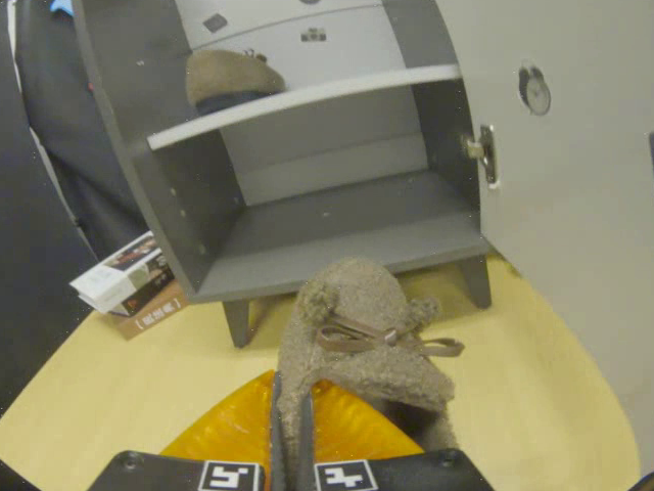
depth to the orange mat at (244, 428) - 9 cm
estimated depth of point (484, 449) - 21 cm
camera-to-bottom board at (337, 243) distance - 40 cm
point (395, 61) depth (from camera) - 48 cm
